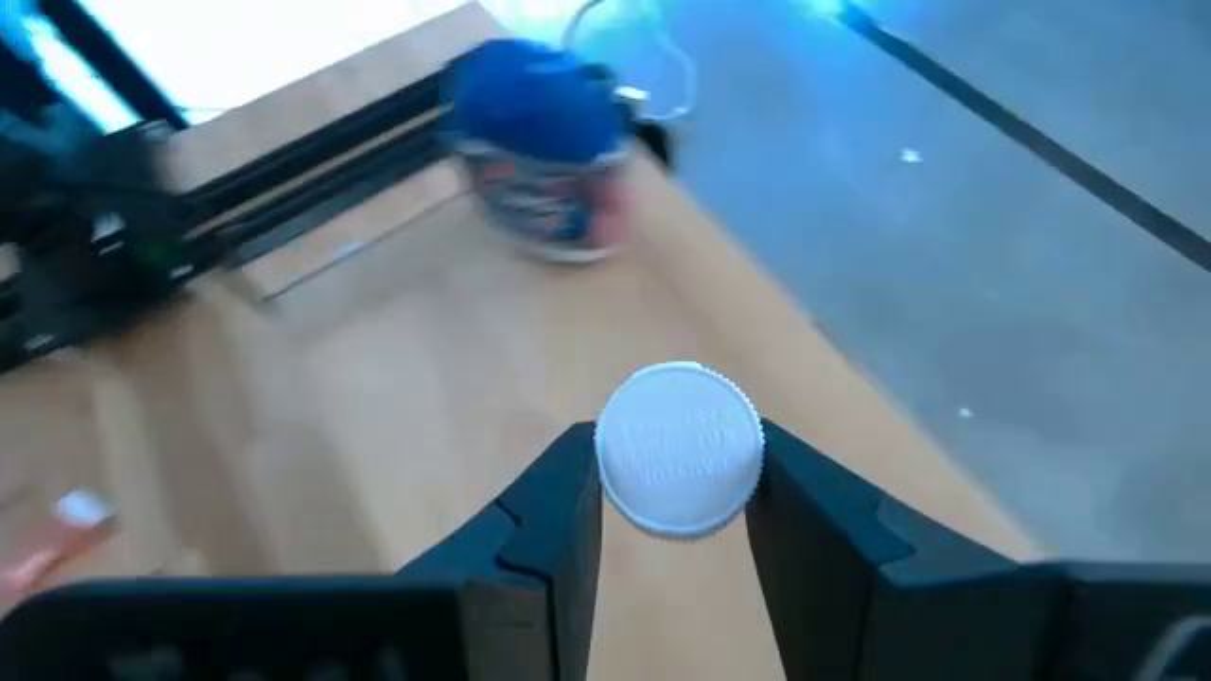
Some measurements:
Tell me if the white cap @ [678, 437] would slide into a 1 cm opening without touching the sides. No
